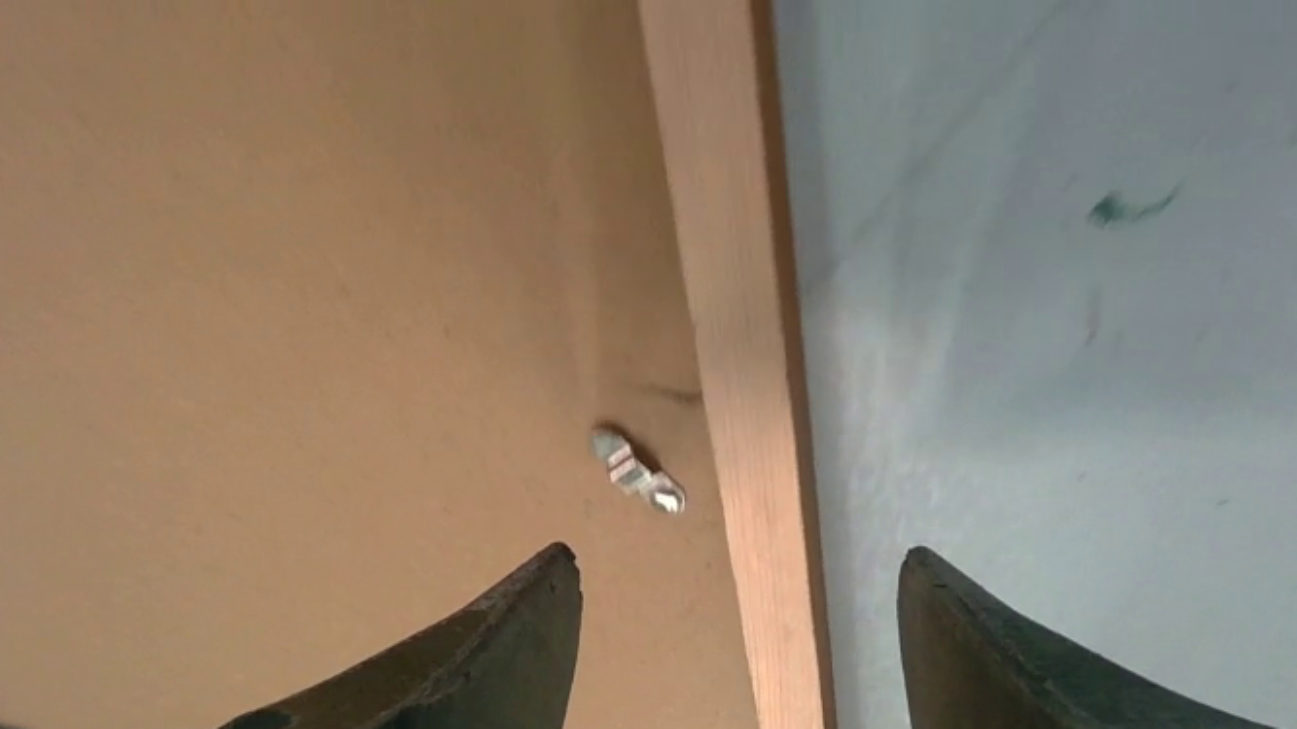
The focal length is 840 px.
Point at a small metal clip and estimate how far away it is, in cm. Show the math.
Position in the image: (644, 481)
Endpoints: (591, 436), (679, 512)
Apparent size = sqrt((679 - 591)**2 + (512 - 436)**2) = 116 px
Actual size ~ 2.4 cm
Depth = focal length * actual size / apparent size = 840 * 2.4 / 116 = 17.4 cm
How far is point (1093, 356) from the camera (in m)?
0.15
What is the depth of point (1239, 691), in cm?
18.6
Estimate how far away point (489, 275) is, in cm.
14.8
